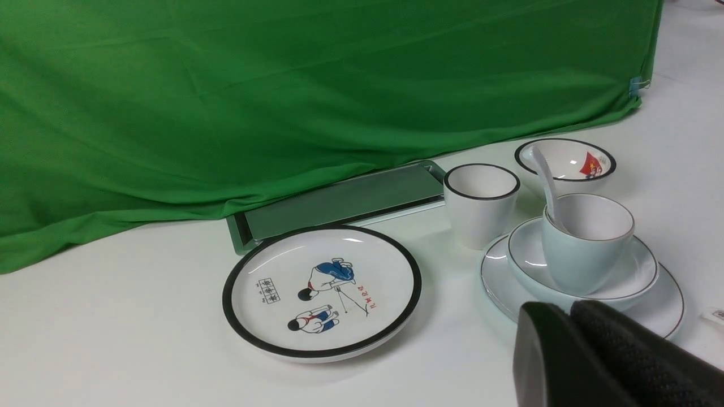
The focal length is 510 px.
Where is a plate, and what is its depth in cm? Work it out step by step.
Position in the image: (323, 289)
Edge pixels: (222, 298), (420, 291)
Apparent size = √((420 - 222)² + (298 - 291)²) = 198 px
Actual size ≈ 18.6 cm
Depth = focal length × actual size / apparent size = 510 × 18.6 / 198 = 47.9 cm
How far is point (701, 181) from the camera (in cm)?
66.1
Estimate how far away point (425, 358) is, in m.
0.44
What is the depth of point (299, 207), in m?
0.65
